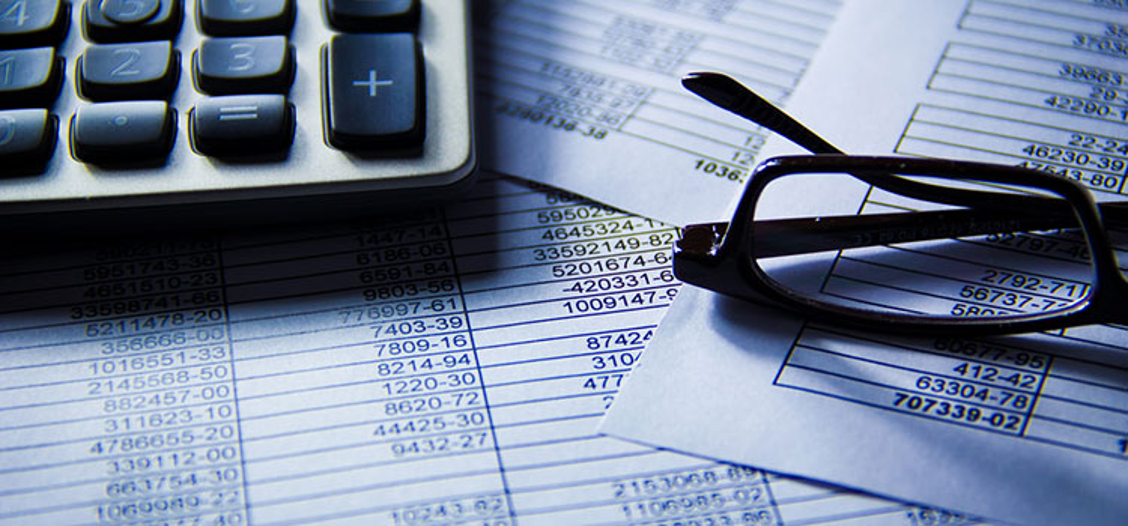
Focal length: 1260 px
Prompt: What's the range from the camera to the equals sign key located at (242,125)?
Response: 0.19 m

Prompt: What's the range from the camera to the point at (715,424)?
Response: 0.17 m

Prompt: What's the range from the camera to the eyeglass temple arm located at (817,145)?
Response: 0.19 m

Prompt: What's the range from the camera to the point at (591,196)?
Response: 0.20 m

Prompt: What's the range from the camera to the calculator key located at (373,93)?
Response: 0.19 m

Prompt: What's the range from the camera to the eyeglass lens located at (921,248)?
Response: 0.19 m

